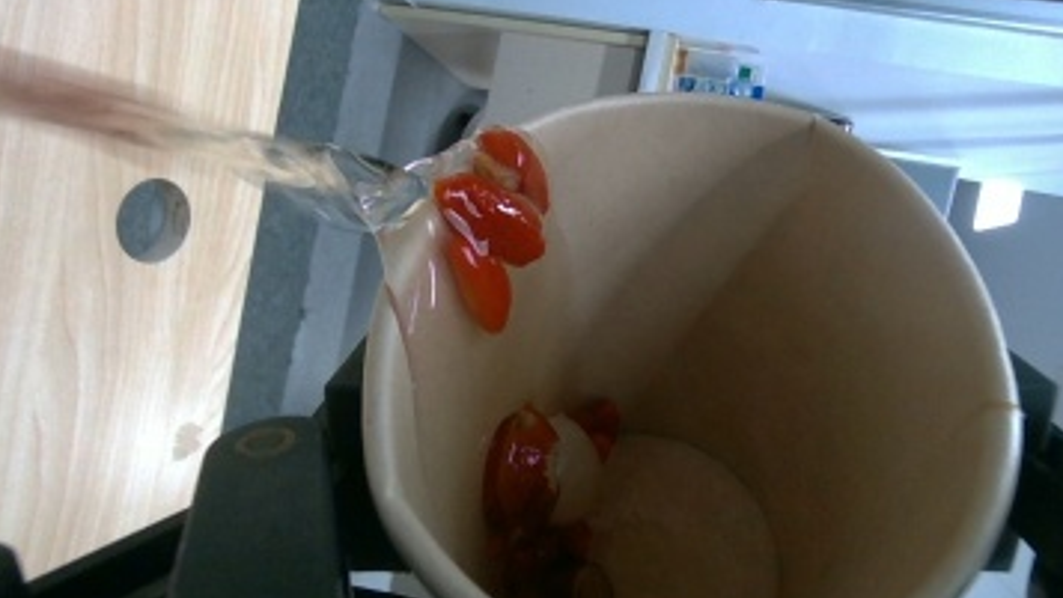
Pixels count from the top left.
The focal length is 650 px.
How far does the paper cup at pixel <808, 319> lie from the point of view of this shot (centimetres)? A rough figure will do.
approx. 11 cm
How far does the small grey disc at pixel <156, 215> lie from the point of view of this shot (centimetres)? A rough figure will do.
approx. 37 cm
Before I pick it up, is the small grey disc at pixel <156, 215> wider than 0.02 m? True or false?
true
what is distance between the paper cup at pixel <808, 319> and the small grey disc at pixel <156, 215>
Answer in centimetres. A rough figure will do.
approx. 39 cm
